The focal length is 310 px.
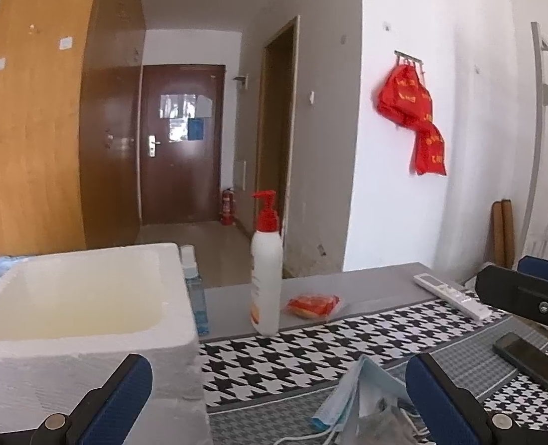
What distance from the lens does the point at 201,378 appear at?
159mm

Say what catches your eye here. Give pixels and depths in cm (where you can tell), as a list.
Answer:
- phone (535,363)
- white foam box (76,343): 12.9 cm

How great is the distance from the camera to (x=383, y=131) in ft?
4.753

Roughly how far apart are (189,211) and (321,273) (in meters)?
2.490

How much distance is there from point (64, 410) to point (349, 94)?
1616 millimetres

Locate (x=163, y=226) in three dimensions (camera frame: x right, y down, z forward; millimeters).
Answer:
(-1380, 21, 3666)

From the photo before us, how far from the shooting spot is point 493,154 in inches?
70.59

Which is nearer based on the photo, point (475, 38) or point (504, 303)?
point (504, 303)

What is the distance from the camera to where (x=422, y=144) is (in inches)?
58.36

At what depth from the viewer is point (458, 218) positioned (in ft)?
5.902

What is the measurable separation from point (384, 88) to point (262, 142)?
5.301ft

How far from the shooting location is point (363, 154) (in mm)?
1447

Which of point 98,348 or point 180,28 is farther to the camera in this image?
point 180,28

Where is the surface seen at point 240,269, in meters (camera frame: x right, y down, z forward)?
(-0.274, 0.383, 2.508)

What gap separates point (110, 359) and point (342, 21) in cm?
182.7

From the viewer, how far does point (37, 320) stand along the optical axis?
8.73 inches

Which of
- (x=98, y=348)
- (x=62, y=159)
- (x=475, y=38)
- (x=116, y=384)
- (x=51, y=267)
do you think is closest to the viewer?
(x=116, y=384)

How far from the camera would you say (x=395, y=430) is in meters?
0.223
